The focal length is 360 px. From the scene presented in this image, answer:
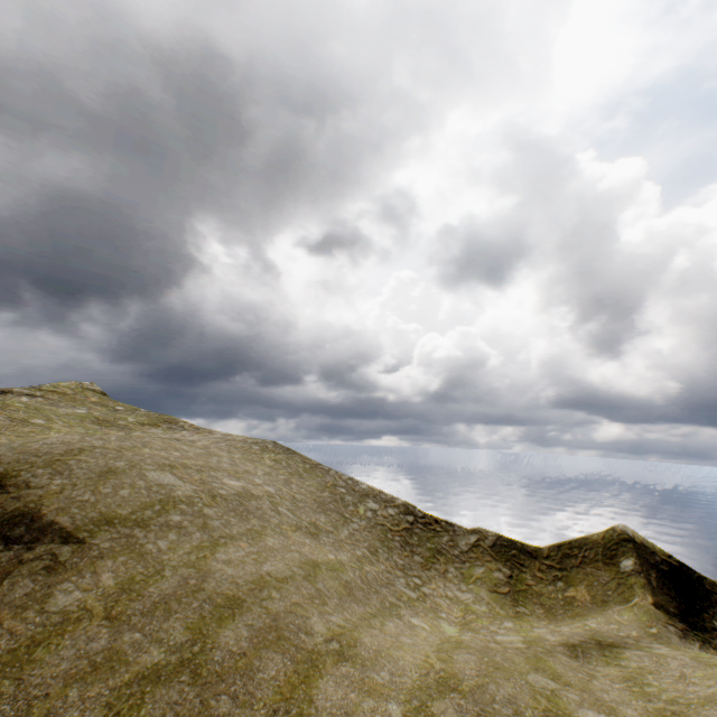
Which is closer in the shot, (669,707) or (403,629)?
(669,707)

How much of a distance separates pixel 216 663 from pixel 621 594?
81.2ft

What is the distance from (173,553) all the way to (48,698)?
5363 millimetres

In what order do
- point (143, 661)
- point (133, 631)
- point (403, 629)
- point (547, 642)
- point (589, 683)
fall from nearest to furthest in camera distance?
point (143, 661)
point (133, 631)
point (589, 683)
point (403, 629)
point (547, 642)

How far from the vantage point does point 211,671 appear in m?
8.99

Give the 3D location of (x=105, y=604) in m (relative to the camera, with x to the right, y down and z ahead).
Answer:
(-7.33, 7.13, 10.40)

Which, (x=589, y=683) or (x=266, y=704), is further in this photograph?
(x=589, y=683)

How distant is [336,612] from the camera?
13.3 meters

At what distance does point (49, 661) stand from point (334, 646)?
285 inches

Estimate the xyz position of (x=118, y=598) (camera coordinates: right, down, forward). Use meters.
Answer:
(-7.16, 7.16, 10.68)

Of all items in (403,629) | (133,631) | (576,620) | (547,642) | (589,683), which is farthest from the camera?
(576,620)

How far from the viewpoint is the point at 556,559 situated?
26438mm

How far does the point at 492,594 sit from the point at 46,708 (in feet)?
77.7

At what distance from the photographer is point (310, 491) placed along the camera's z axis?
1139 inches

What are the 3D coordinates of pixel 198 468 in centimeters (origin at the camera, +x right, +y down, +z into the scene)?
(-948, 656, 2130)

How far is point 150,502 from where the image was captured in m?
15.6

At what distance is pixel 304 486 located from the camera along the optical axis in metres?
29.3

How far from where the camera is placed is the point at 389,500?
1251 inches

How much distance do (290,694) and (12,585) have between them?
8.72m

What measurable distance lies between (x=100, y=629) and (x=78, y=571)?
2.63 metres

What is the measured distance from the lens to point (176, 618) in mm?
10336

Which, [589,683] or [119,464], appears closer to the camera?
[589,683]

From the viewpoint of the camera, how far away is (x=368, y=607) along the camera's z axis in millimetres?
15445
